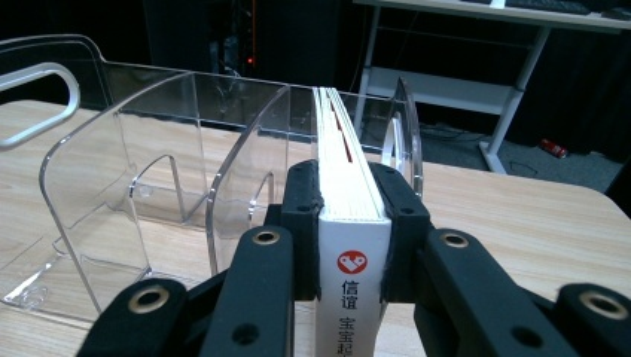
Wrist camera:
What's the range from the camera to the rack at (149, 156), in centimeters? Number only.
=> 22
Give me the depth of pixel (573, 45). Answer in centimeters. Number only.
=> 160
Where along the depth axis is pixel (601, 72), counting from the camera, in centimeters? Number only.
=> 164
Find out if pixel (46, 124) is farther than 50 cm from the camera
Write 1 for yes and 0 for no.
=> 0
